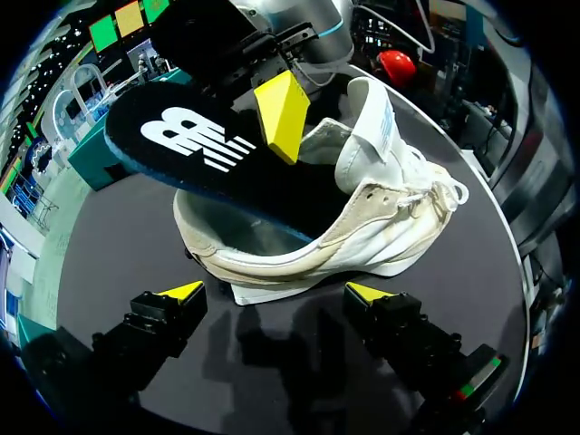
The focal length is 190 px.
* **distance to the spot at pixel 160,264 minus distance to the spot at pixel 288,83:** 13.4 cm.
* **distance from camera to the spot at pixel 145,273:** 20.3 cm.
* **the spot at pixel 185,265 depth beyond the spot at pixel 198,207:** 9.9 cm.
* **true distance the spot at pixel 441,278 to the spot at pixel 185,265:** 30.5 cm.
* **the spot at pixel 168,219 z-depth:** 24.7 cm.
* **distance from camera to the spot at pixel 441,278:** 15.5 cm.
* **true distance the spot at pixel 198,207 to the spot at pixel 160,264:** 16.5 cm.
* **Distance (the spot at pixel 145,273, the spot at pixel 288,83):** 26.8 cm.
